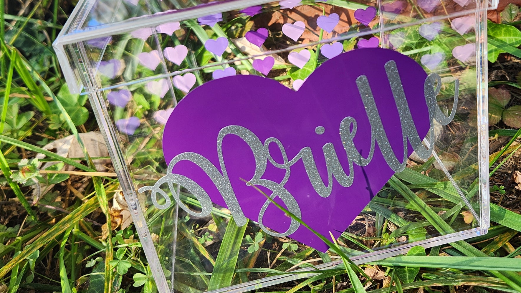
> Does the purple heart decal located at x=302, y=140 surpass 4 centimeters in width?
Yes.
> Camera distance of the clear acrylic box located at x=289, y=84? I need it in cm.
19.7 centimeters.
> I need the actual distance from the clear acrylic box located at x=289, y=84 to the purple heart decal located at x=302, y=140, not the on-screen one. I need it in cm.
1.9 centimeters.
